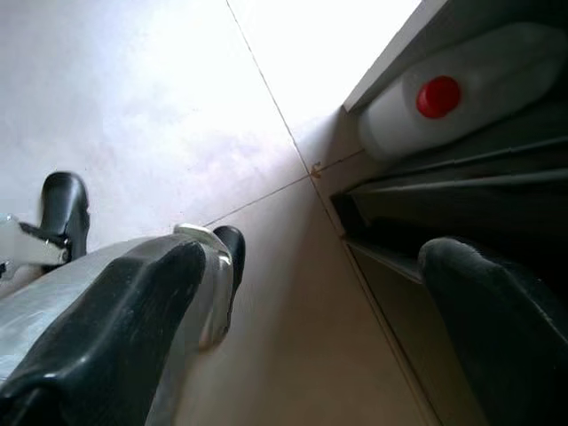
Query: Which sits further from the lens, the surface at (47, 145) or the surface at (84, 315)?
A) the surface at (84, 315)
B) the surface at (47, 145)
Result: B)
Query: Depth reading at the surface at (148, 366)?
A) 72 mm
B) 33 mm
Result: A)
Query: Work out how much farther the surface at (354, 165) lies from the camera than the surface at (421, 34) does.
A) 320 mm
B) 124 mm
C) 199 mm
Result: A)
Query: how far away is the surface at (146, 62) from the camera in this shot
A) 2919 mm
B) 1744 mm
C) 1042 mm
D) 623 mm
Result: D)
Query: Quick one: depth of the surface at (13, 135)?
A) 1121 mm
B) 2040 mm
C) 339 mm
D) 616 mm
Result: D)
